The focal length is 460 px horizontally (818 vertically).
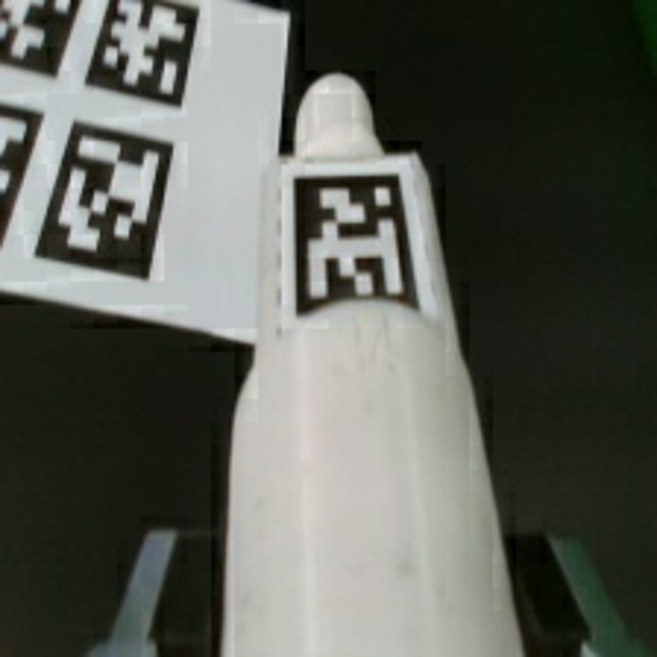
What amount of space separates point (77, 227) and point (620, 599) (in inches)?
9.56

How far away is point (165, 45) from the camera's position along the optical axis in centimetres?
24.7

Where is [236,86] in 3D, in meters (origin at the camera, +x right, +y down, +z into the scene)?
(-0.051, -0.071, 0.246)

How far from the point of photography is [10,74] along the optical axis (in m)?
0.225

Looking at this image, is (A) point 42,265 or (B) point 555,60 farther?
(B) point 555,60

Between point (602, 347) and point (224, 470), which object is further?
point (602, 347)

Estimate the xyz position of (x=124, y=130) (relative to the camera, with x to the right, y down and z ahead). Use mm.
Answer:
(-101, -52, 224)

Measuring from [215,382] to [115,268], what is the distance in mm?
54

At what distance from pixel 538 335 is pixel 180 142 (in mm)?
181

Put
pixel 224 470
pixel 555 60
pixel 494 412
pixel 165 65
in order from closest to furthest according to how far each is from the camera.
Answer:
1. pixel 224 470
2. pixel 494 412
3. pixel 165 65
4. pixel 555 60

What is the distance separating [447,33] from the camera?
286 millimetres

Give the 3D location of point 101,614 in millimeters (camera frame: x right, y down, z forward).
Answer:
(-77, 55, 155)

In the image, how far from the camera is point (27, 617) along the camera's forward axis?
0.151m

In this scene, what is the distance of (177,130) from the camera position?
0.230 metres

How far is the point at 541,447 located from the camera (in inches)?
7.97

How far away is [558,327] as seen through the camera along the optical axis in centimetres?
22.5

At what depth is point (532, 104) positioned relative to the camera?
0.899 feet

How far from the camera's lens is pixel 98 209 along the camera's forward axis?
0.208 m

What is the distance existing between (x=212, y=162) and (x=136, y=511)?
102 millimetres

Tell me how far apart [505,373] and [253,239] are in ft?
0.397

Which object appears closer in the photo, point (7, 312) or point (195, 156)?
point (7, 312)

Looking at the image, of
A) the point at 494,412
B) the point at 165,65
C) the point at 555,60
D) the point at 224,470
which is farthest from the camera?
the point at 555,60
